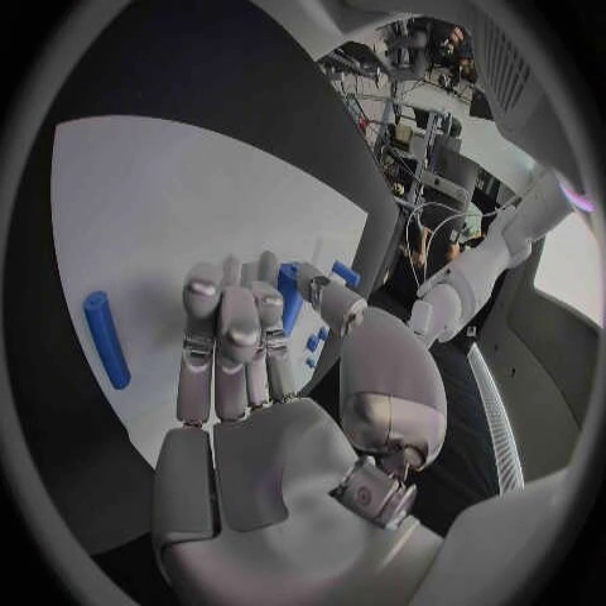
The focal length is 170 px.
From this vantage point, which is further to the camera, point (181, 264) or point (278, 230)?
point (278, 230)

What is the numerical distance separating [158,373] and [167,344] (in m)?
0.02

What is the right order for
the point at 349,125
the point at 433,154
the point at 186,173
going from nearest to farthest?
the point at 186,173, the point at 349,125, the point at 433,154

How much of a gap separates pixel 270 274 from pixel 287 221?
0.04 m

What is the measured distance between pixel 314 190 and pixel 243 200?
0.08m

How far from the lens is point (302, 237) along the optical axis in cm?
17.7

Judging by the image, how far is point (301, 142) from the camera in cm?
12.3

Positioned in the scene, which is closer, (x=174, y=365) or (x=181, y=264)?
(x=181, y=264)

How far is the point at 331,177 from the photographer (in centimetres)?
17.4

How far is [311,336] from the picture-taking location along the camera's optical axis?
296mm

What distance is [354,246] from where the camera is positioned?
12.15 inches

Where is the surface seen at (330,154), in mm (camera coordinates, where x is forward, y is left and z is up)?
(156, -33, 127)

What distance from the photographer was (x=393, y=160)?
1.05 m

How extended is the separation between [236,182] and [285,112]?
60mm

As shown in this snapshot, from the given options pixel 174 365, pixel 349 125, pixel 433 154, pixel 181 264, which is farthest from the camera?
pixel 433 154

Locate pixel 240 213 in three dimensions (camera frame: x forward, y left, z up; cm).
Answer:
(11.2, 4.2, 5.0)

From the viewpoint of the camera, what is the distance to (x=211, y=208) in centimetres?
9.4

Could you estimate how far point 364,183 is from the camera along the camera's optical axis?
0.24 meters

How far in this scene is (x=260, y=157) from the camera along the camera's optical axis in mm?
103

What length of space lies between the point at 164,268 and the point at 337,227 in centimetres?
20.8

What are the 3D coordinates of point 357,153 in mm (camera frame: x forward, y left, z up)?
(191, -80, 163)

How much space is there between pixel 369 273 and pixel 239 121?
0.51m

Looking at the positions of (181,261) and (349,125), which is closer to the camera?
(181,261)
